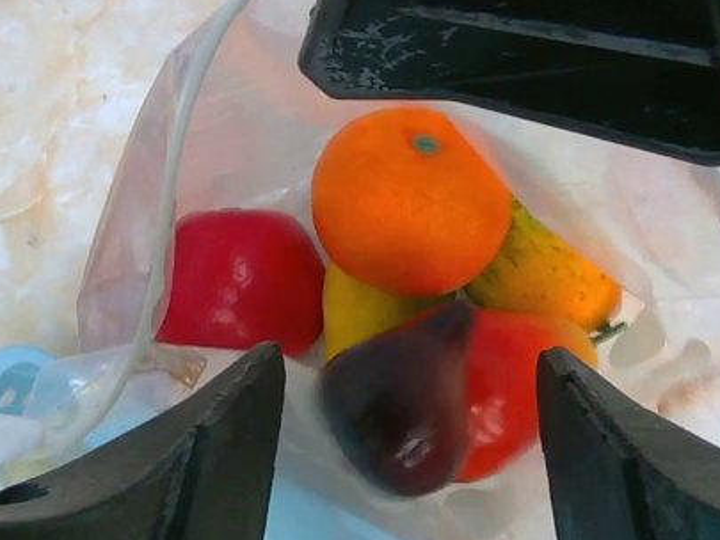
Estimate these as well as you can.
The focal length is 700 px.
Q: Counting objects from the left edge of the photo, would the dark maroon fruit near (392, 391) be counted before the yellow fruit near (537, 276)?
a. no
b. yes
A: b
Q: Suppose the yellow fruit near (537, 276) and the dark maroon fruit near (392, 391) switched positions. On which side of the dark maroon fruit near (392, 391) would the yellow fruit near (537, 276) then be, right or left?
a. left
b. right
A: a
